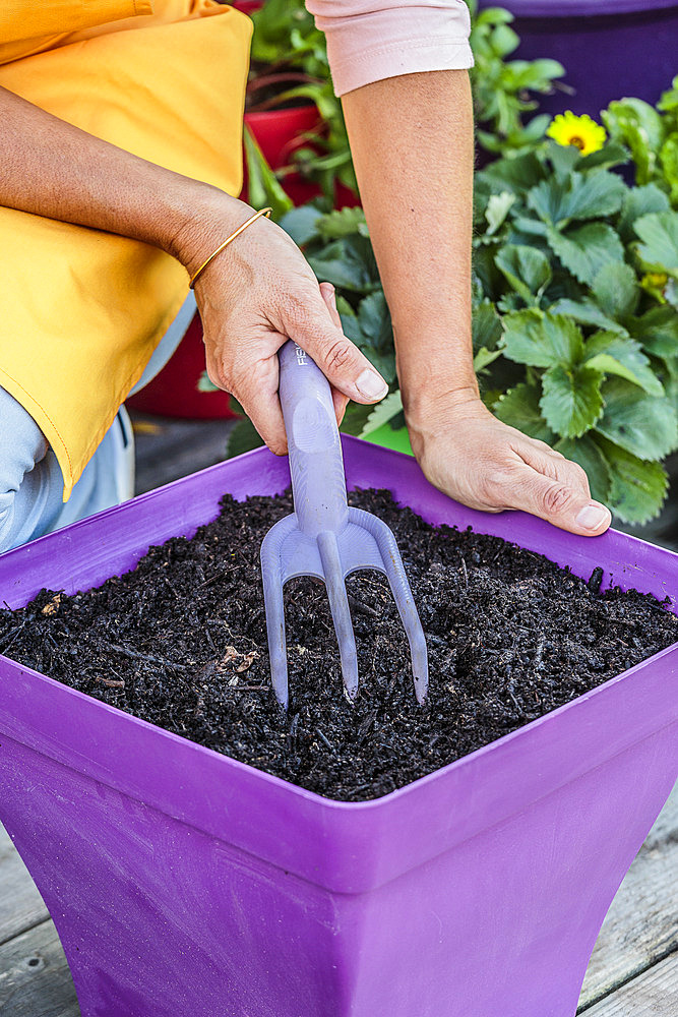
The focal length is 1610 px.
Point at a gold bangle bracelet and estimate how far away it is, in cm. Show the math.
Position in the image: (228, 242)
Edge pixels: (188, 284), (271, 208)
Span in pixels = √((271 − 188)² + (284 − 208)²) = 113 px
Real span ≈ 6.6 cm
Depth = focal length × real span ÷ span in pixels = 1610 × 6.6 ÷ 113 = 94.0 cm
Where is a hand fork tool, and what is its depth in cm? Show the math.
Position in the image: (325, 530)
Edge pixels: (289, 341), (353, 698)
Span in pixels = √((353 − 289)² + (698 − 341)²) = 363 px
Real span ≈ 19.2 cm
Depth = focal length × real span ÷ span in pixels = 1610 × 19.2 ÷ 363 = 85.2 cm
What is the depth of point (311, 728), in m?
0.780
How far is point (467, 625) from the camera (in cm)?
84.8
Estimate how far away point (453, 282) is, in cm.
100.6
